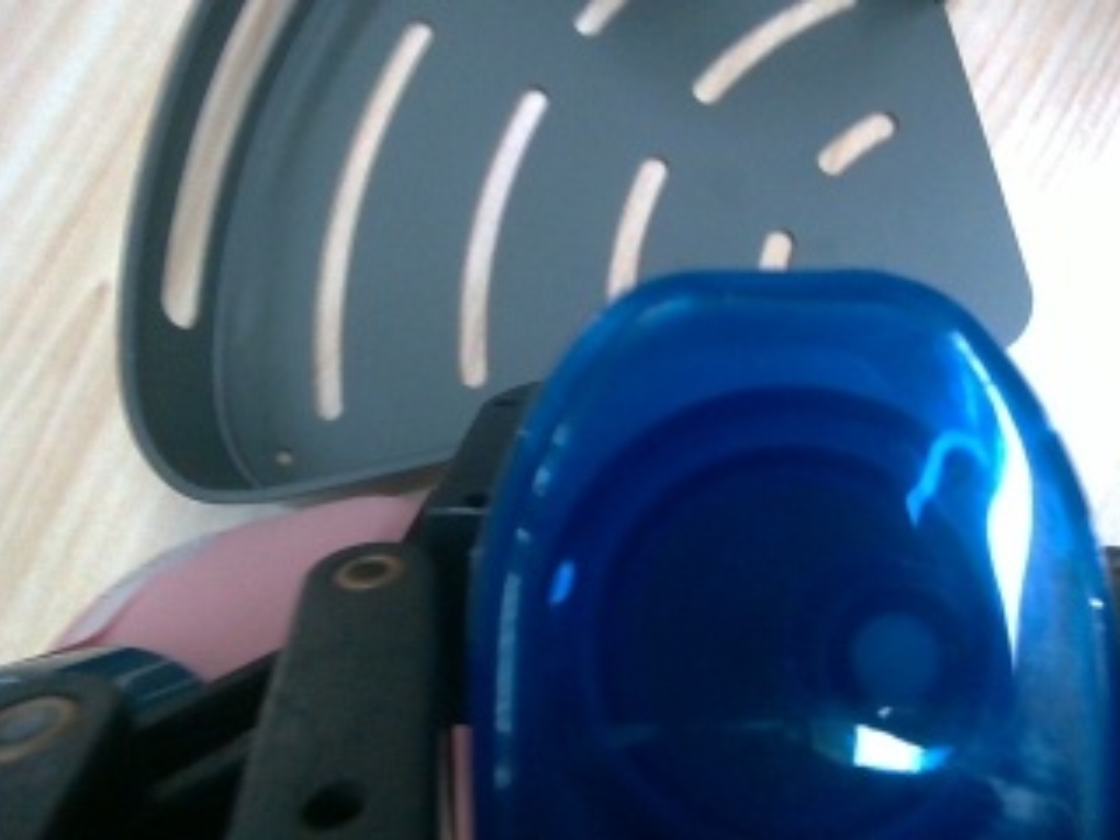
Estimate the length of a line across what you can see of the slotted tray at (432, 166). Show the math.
Physical size ≈ 22.4 cm
Opposite edges: (127, 250), (1016, 250)
Size in pixels = 1016 - 127 = 889 px
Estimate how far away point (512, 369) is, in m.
0.21
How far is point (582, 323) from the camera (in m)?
0.21
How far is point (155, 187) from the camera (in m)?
0.18
